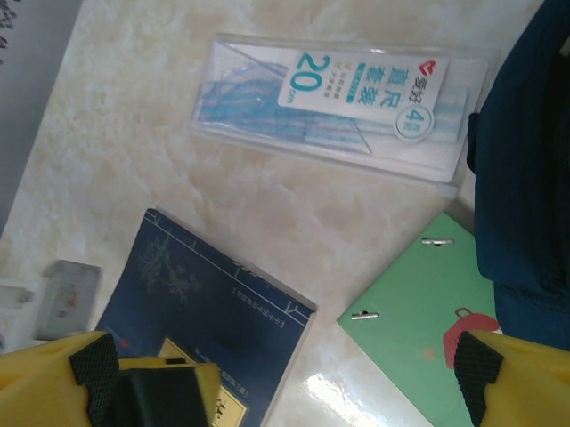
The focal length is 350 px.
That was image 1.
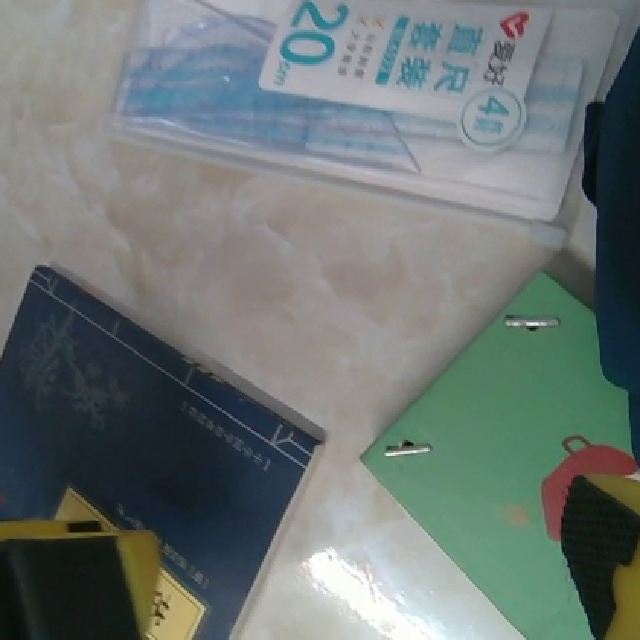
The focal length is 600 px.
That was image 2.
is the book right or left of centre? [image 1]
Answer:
left
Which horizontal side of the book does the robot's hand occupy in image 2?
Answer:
right
